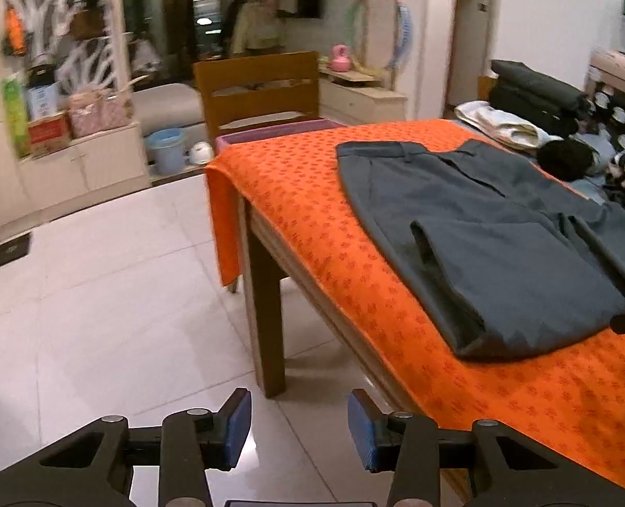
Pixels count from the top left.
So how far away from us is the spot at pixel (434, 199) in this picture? I'd say 52.7cm.
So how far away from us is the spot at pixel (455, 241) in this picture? I'd say 38.5cm.
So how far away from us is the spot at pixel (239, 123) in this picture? I'd say 116.0cm.
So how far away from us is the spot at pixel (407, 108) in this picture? I'd say 313.9cm.
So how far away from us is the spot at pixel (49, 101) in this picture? I'd say 177.1cm.
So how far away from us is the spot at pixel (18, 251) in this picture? I'd say 178.2cm.
